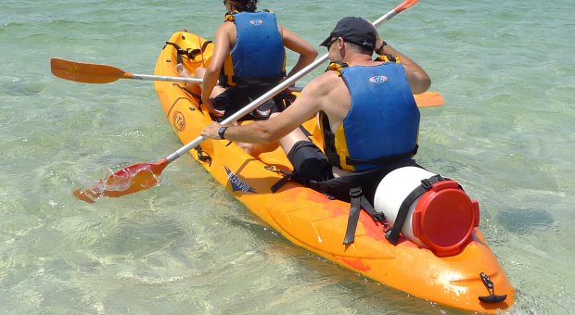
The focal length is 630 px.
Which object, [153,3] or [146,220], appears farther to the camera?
[153,3]

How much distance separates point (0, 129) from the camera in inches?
213

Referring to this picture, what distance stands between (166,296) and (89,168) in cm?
189

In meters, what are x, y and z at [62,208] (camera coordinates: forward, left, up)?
(4.04, 1.45, -0.33)

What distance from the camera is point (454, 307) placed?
275 cm

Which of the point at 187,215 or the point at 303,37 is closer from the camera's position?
the point at 187,215

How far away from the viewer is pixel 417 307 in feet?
9.45

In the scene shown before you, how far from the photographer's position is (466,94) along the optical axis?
6.80 m

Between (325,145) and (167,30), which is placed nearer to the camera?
(325,145)

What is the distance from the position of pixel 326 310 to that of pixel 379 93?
1080mm

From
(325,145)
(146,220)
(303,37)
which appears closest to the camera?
(325,145)

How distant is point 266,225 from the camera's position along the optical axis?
12.3ft

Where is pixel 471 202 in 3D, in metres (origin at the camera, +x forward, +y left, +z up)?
(2.90, -0.85, -0.21)

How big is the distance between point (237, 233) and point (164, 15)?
24.7 ft

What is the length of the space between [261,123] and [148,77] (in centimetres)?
173

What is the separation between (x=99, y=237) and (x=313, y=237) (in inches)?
51.7

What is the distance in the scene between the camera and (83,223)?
3.86m

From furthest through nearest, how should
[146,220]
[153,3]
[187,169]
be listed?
[153,3]
[187,169]
[146,220]

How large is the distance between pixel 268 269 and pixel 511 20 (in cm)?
908

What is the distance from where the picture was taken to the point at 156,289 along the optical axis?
3.21m

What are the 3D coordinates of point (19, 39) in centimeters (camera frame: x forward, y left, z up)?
(863, 368, 163)

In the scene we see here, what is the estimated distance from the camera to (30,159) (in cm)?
481

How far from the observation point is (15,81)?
6832 mm
